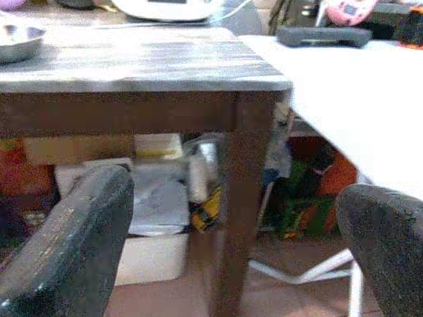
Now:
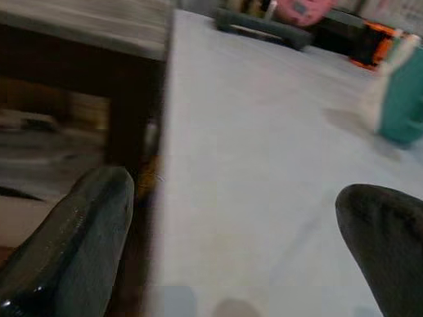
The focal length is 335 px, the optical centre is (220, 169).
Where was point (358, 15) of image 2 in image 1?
[398, 1]
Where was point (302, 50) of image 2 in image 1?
[363, 46]
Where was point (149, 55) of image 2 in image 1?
[277, 87]
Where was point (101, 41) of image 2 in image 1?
[235, 86]
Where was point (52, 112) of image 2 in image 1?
[123, 153]
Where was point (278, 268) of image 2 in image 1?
out of view
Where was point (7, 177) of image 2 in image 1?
hidden
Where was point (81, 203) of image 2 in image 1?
on the gripper
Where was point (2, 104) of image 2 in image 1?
[77, 156]
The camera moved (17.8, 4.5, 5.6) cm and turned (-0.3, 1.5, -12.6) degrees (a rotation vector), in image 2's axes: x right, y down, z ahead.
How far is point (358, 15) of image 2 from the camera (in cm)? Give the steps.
Same point in image 1: (398, 1)
Lens distortion: small
With the camera's turn undone = (398, 1) rotated by (0.3, -1.5, 12.6) degrees = (419, 43)
Shift in x = 419 - 358 = 61 px
Pixels from centre = 419 - 220 = 199 px
Depth = (focal length * move right - pixels from centre * move ahead) / shift = (335 * 17.8 - 199 * 5.6) / 61 = (5963 - 1114.4) / 61 = 4848.6 / 61 = 79.5 cm
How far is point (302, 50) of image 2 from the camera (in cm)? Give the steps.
Same point in image 1: (363, 46)
Lens distortion: small
With the camera's turn undone = (363, 46) rotated by (0.3, -1.5, 12.6) degrees = (376, 78)
Shift in x = 376 - 302 = 74 px
Pixels from centre = 376 - 220 = 156 px
Depth = (focal length * move right - pixels from centre * move ahead) / shift = (335 * 17.8 - 156 * 5.6) / 74 = (5963 - 873.6) / 74 = 5089.4 / 74 = 68.8 cm
